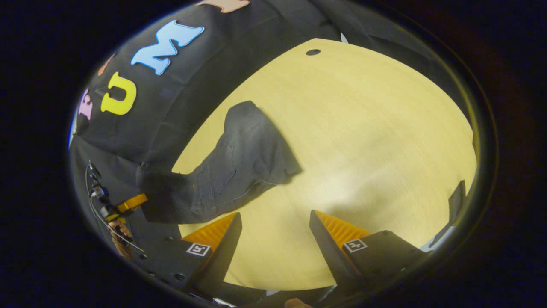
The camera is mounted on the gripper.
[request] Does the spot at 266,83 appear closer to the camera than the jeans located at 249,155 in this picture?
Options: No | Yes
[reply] No
